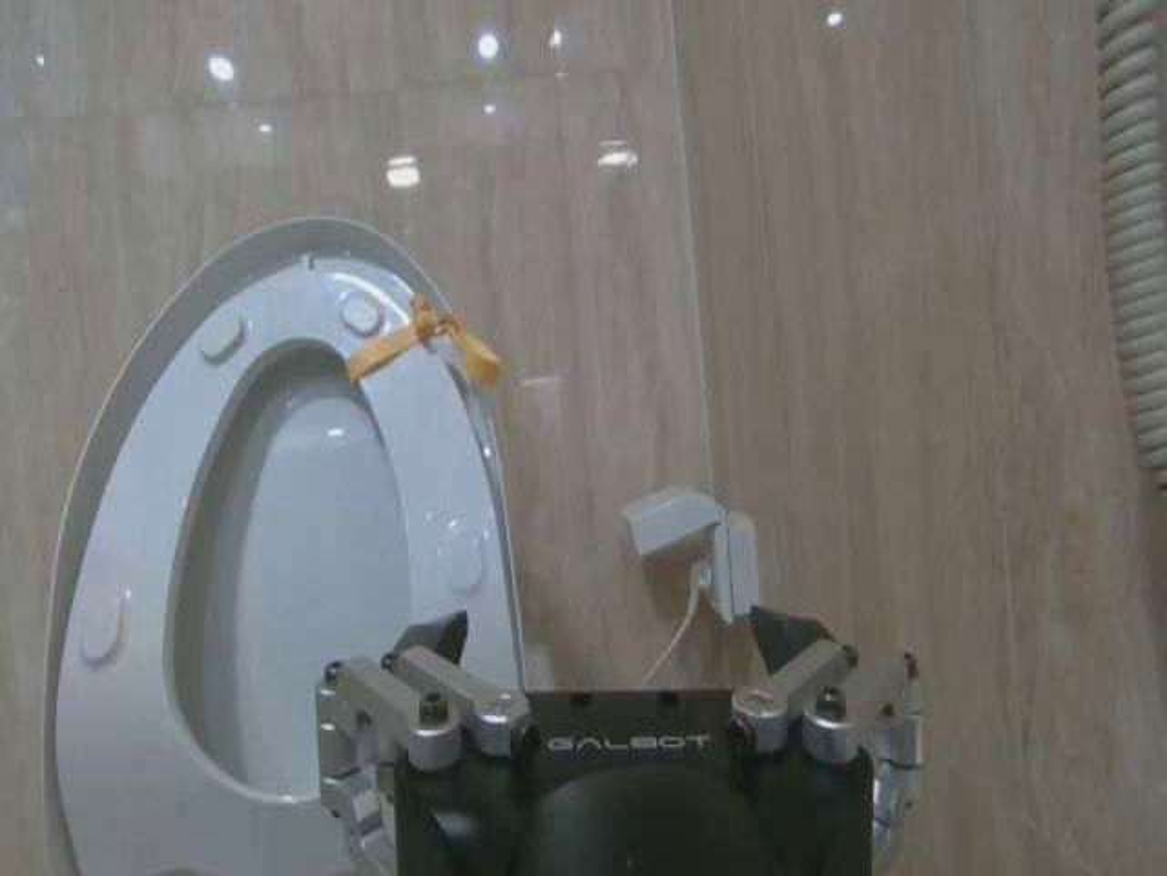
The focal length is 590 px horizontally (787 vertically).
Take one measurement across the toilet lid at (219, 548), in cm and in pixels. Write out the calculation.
True size ~ 37.6 cm
Opposite edges: (59, 548), (506, 548)
Apparent size = 506 - 59 = 447 px
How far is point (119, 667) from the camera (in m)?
0.464
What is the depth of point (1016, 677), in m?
0.388
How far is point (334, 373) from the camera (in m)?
0.572
